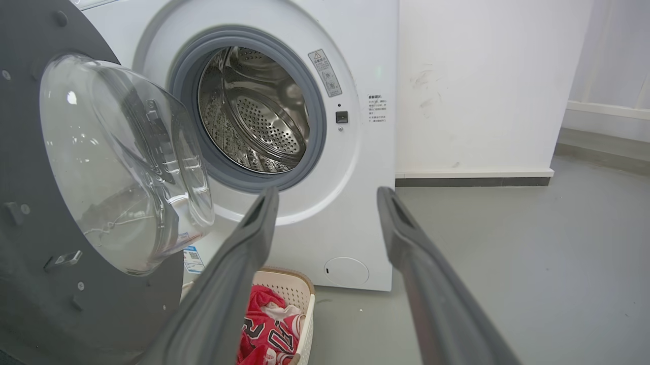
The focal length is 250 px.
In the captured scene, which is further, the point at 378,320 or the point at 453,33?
the point at 453,33

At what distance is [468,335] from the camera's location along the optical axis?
0.053m

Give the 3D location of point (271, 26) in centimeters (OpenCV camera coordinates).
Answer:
(-8.5, -25.8, 41.9)

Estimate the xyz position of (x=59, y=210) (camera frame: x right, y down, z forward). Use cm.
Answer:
(-21.4, 2.5, 19.6)

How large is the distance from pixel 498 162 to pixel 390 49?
896 mm

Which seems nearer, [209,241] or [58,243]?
[58,243]

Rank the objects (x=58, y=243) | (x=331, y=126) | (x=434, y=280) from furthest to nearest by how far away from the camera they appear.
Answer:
1. (x=331, y=126)
2. (x=58, y=243)
3. (x=434, y=280)

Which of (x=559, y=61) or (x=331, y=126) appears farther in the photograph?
(x=559, y=61)

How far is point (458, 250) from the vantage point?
30.66 inches

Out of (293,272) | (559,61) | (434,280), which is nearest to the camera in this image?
(434,280)

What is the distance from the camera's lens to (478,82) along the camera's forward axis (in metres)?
0.901

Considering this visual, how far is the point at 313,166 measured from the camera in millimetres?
531

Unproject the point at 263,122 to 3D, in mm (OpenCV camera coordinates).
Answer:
(-214, -206, 913)

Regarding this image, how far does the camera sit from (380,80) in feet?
1.338

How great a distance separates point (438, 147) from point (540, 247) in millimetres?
487

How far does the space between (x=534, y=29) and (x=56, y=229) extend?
3.997 ft

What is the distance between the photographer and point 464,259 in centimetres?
74.3

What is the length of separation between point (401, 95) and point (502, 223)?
0.588 m

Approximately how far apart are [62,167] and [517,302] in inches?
34.21

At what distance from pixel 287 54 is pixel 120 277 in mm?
394

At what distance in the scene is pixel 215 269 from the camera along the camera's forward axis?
72 mm

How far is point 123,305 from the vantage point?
0.784 ft

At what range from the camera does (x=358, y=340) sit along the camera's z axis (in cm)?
57.2
